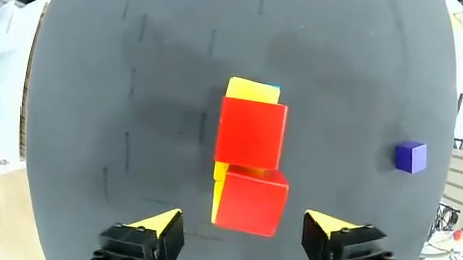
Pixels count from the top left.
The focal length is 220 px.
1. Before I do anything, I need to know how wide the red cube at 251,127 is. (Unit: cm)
2.9 cm.
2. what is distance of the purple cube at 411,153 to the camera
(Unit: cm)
19.0 cm.
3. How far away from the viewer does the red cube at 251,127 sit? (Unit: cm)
9.7 cm.
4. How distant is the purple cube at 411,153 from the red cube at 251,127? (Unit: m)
0.212 m.
